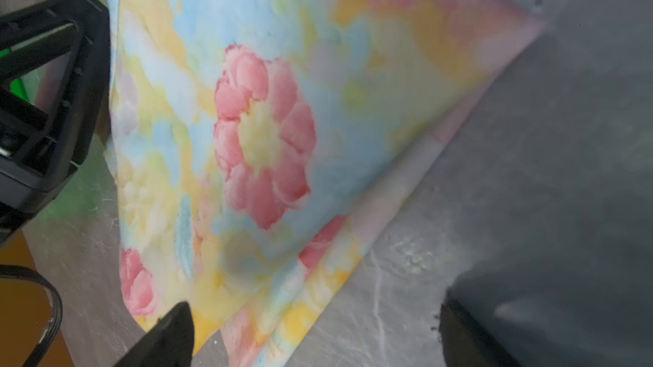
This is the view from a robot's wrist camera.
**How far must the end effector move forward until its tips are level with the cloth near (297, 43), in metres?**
0.028 metres more.

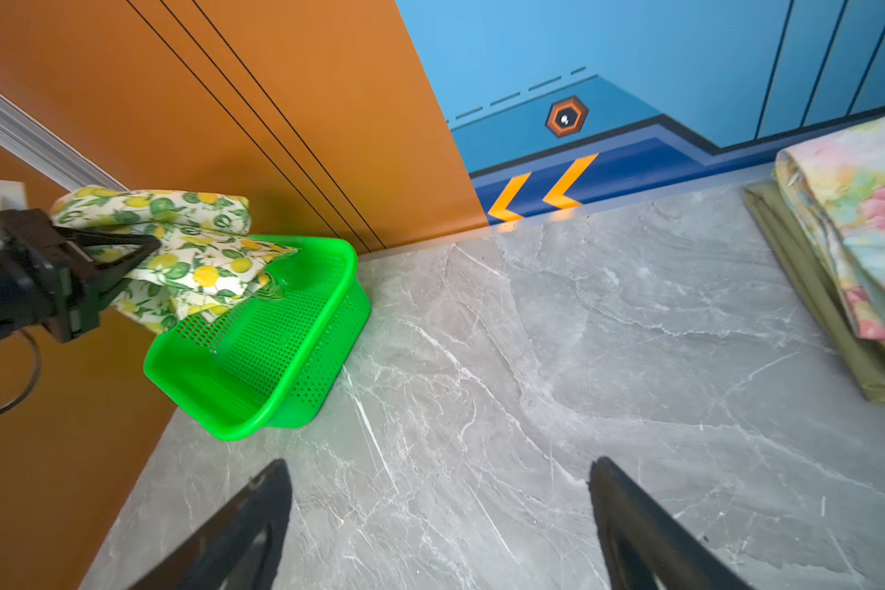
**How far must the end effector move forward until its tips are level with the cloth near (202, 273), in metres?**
0.261 metres more.

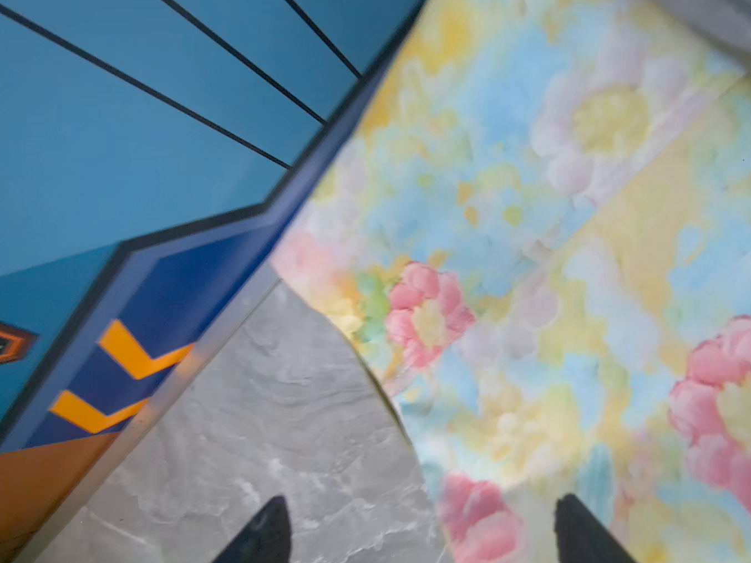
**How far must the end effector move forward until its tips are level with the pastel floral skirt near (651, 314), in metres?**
0.050 metres more.

